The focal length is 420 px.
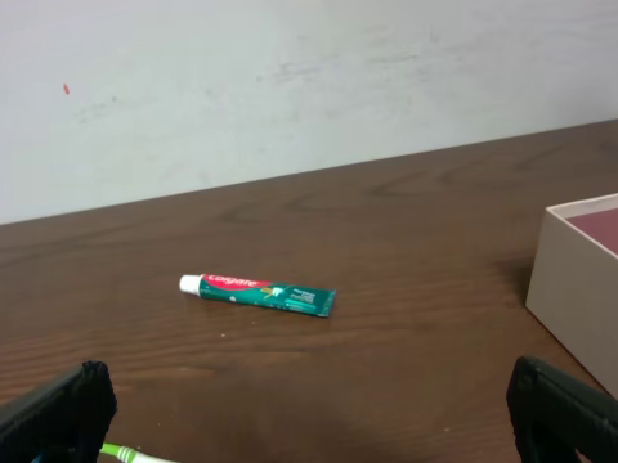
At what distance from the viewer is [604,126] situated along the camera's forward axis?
644 millimetres

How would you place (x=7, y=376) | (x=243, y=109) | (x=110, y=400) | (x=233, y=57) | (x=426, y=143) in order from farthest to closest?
(x=426, y=143) → (x=243, y=109) → (x=233, y=57) → (x=7, y=376) → (x=110, y=400)

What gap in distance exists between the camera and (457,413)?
270 mm

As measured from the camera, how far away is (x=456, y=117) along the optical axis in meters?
0.621

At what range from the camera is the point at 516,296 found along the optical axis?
35.4 centimetres

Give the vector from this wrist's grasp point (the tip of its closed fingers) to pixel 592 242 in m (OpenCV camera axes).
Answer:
(0.172, -0.027, 0.155)

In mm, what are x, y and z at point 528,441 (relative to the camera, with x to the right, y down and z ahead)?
(46, 44, 88)

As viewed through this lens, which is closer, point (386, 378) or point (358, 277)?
point (386, 378)

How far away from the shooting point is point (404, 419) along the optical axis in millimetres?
271

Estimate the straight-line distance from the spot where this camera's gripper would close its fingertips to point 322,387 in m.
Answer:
0.218

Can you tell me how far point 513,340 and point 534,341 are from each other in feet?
0.049

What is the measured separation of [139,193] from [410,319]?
44.1cm

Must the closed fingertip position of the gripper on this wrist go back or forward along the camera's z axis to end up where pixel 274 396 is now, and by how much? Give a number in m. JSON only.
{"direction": "forward", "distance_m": 0.202}

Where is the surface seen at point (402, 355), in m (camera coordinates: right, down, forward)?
(0.070, 0.094, 0.316)

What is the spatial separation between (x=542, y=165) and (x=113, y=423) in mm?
569

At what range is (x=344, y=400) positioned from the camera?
288 millimetres

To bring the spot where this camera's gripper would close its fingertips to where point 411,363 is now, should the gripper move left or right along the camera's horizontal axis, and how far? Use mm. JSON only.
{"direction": "right", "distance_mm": 78}

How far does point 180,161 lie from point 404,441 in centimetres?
47.4

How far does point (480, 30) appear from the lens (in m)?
0.563

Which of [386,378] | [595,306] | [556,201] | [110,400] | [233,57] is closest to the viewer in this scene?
[110,400]

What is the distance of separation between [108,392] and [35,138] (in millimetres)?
579

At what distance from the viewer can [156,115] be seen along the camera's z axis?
55.6cm

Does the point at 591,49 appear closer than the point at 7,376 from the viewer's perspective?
No

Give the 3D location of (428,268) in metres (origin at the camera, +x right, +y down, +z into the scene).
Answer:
(0.113, 0.035, 0.402)

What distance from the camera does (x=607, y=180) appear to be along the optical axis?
505mm

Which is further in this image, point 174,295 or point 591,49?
point 591,49

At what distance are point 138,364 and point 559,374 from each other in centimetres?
32.8
